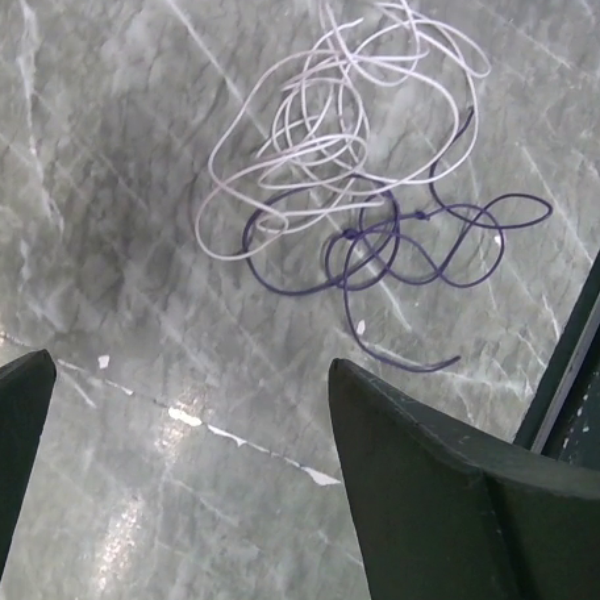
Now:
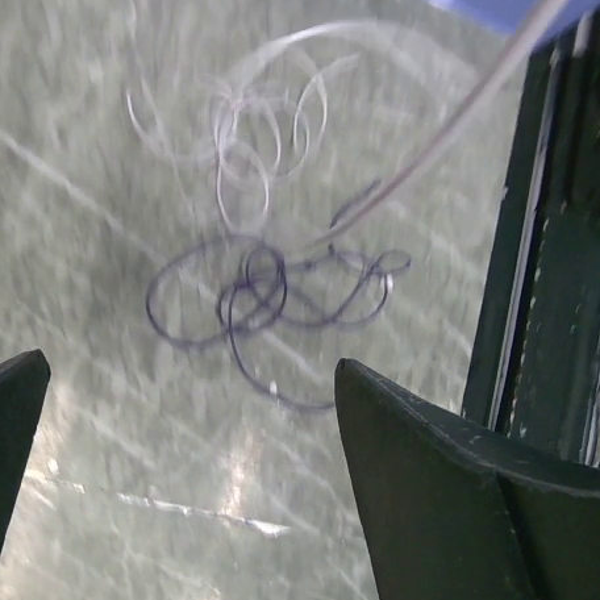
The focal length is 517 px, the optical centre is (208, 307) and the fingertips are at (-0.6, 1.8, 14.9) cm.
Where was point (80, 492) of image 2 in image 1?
[128, 398]
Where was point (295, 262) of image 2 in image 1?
[409, 212]
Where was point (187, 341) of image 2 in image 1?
[284, 254]
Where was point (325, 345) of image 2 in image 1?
[424, 293]
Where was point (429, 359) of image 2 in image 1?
[519, 334]
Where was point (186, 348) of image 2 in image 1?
[281, 261]
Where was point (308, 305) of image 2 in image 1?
[416, 248]
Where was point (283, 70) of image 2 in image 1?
out of view
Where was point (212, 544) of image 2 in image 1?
[259, 483]
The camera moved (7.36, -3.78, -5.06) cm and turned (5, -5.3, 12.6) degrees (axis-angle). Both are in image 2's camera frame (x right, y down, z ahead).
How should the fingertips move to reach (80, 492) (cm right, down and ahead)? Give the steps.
Same point in image 1: (128, 398)
Lens distortion: small
Without the rotation = (128, 398) rotated by (-5, 5.3, -12.6) degrees = (202, 454)
Parallax in x = 202 - 80 = 122 px
Pixels from centre = 202 - 208 = -6 px
Depth = (focal length * move right - pixels from centre * move ahead) / parallax = (517 * 7.36 - (-6) * (-5.06)) / 122 = (3805.12 - 30.36) / 122 = 3774.76 / 122 = 30.9 cm
Right of the camera = (x - centre x) * depth / focal length = (80 - 208) * 30.9 / 517 = -7.7 cm
Down from the camera = (y - centre y) * depth / focal length = (492 - 307) * 30.9 / 517 = 11.1 cm
From the fingertips = (right, down, depth) - fingertips = (-7.7, 11.1, 30.9) - (-0.6, 1.8, 14.9) = (-7.1, 9.3, 16.0) cm
Between the fingers? no
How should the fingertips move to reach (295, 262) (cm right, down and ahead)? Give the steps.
Same point in image 1: (409, 212)
Lens distortion: small
Without the rotation = (409, 212) rotated by (-5, 5.3, -12.6) degrees = (440, 207)
Parallax in x = 440 - 295 = 145 px
Pixels from centre = 440 - 208 = 232 px
Depth = (focal length * move right - pixels from centre * move ahead) / parallax = (517 * 7.36 - 232 * (-5.06)) / 145 = (3805.12 - (-1173.92)) / 145 = 4979.04 / 145 = 34.3 cm
Right of the camera = (x - centre x) * depth / focal length = (295 - 208) * 34.3 / 517 = 5.8 cm
Down from the camera = (y - centre y) * depth / focal length = (262 - 307) * 34.3 / 517 = -3.0 cm
From the fingertips = (right, down, depth) - fingertips = (5.8, -3.0, 34.3) - (-0.6, 1.8, 14.9) = (6.4, -4.8, 19.4) cm
Between the fingers? no
